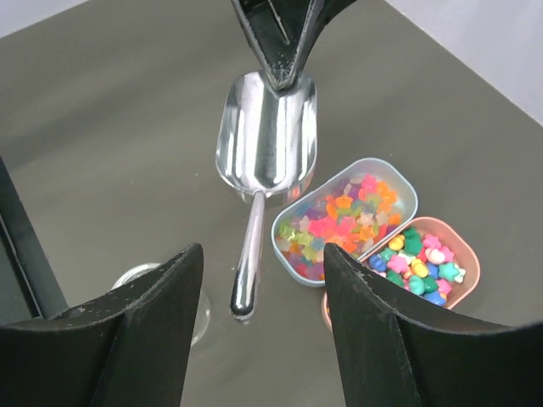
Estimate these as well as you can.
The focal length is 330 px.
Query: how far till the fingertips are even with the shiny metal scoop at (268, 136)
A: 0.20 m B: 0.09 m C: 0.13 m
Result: B
